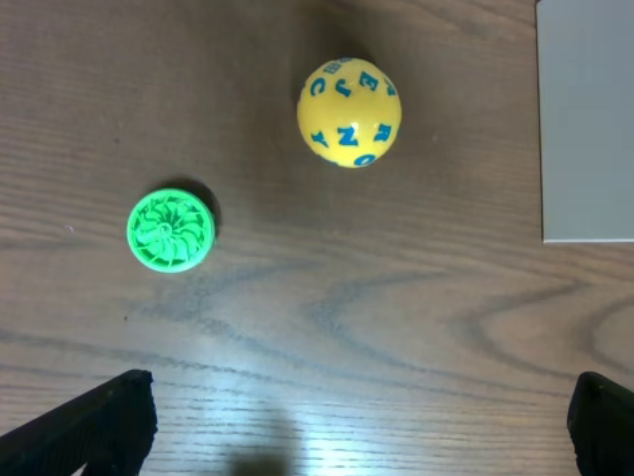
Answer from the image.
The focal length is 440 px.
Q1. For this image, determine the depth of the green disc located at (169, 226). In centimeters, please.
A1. 26.6cm

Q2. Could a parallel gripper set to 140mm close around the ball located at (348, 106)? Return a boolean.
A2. true

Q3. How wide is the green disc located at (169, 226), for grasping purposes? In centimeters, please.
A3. 5.2cm

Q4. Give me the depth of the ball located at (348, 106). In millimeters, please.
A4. 247mm

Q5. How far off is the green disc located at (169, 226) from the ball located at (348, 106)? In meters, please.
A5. 0.130m

